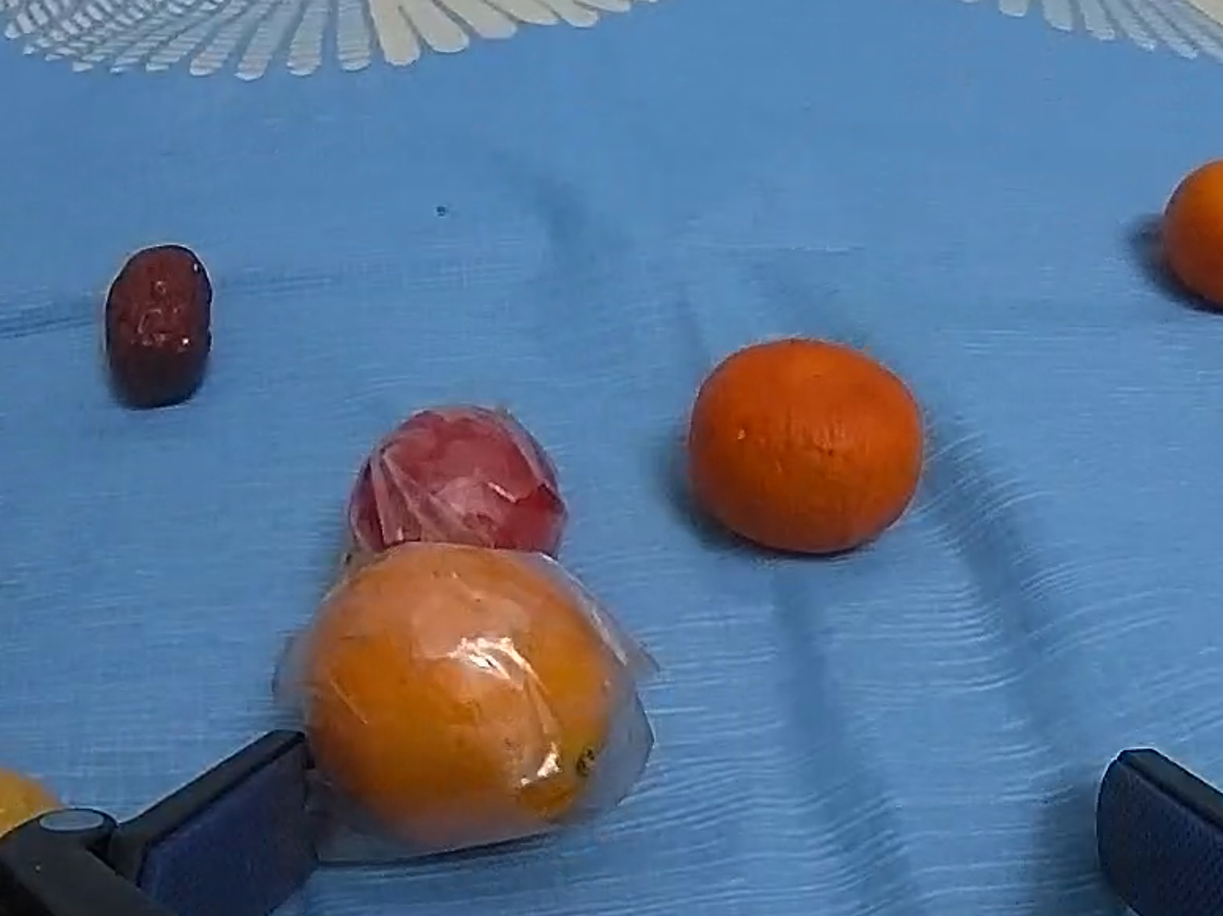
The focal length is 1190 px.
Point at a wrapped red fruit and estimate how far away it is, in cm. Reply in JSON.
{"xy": [459, 484], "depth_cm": 16.3}
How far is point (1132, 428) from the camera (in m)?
0.21
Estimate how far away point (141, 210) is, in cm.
24.6
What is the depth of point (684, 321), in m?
0.23
